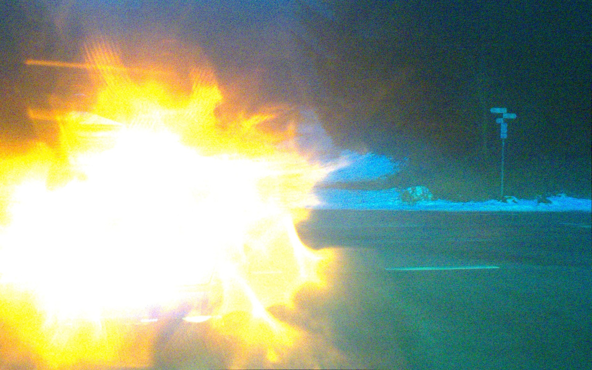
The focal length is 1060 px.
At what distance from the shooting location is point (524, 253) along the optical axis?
15.7 m

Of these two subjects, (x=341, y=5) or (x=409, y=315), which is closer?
(x=409, y=315)

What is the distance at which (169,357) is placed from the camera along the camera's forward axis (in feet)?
26.0

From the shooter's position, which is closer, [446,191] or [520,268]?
[520,268]

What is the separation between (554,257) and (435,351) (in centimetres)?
766

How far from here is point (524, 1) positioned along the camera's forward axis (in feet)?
146

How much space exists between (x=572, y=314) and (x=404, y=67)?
35.3 meters

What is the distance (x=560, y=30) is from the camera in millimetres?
44785

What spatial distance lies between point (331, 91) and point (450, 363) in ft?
142

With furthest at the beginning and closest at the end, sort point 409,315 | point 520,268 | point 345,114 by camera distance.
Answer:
point 345,114 → point 520,268 → point 409,315

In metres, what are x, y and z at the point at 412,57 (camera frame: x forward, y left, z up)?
(43.91, -4.90, 5.12)

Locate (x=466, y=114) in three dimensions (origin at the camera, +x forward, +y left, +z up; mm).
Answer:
(46049, -7532, 2882)

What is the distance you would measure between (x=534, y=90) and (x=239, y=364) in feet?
124

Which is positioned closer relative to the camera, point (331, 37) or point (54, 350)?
point (54, 350)

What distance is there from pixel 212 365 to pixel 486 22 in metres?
38.6

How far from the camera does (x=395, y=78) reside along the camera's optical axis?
4559 centimetres

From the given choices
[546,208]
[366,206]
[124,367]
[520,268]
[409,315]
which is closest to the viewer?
[124,367]

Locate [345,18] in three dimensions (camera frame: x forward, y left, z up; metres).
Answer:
(47.26, -2.32, 7.26)

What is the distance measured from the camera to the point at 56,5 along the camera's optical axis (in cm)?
4903

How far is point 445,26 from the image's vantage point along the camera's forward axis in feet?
141

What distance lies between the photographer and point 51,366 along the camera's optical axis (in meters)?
7.58

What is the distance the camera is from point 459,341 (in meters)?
8.64

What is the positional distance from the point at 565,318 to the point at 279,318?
8.88 ft
